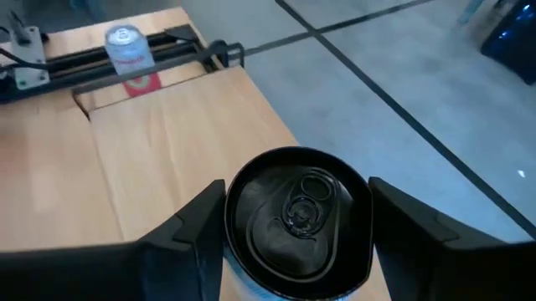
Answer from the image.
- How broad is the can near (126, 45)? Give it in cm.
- Around 6.5cm, I'd say.
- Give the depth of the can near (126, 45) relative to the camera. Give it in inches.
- I'd estimate 16.9in.
